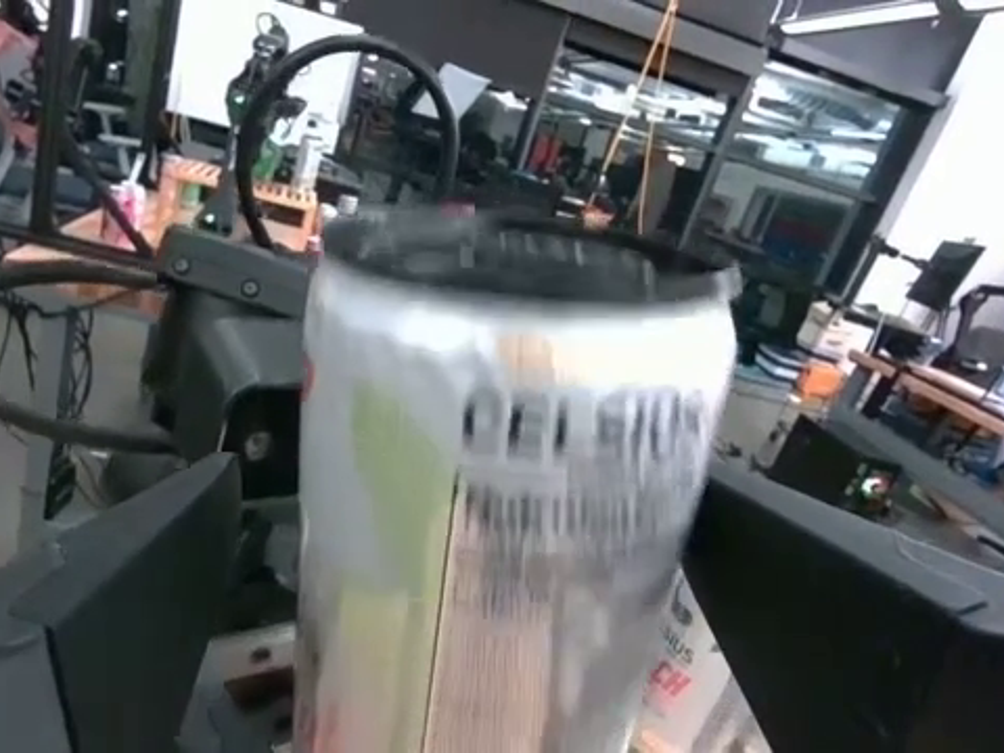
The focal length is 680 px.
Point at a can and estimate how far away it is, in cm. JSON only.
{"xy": [521, 337], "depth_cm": 7.2}
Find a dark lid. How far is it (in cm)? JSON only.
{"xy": [503, 254], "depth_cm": 8.5}
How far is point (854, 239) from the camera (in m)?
4.53
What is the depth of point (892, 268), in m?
3.59
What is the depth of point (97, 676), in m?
0.07
